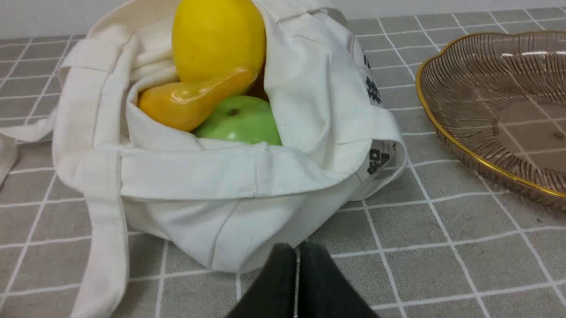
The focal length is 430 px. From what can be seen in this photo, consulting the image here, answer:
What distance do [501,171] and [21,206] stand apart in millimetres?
341

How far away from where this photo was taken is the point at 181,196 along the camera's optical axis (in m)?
0.22

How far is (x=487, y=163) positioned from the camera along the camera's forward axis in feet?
0.97

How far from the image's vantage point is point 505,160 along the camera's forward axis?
343 mm

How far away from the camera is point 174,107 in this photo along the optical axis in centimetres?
25.2

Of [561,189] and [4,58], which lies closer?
[561,189]

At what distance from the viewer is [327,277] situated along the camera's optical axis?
0.307 feet

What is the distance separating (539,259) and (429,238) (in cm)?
6.8

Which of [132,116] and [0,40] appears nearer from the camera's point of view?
[132,116]

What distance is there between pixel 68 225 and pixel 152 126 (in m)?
0.11

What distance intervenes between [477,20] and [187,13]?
1.339 ft

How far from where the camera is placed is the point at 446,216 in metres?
0.30

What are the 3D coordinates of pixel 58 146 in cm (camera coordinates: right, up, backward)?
(-13.3, 0.7, -25.6)

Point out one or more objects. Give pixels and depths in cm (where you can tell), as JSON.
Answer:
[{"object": "off-white cloth bag", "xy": [229, 181], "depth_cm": 22.3}, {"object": "yellow lemon", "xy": [218, 34], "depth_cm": 26.2}, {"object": "empty brownish glass plate", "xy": [457, 115]}]

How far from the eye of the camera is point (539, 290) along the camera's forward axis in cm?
25.6

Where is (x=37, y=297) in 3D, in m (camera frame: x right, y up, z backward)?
(-0.148, -0.084, -0.261)

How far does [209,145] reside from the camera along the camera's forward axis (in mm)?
253

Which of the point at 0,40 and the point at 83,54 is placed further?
the point at 0,40
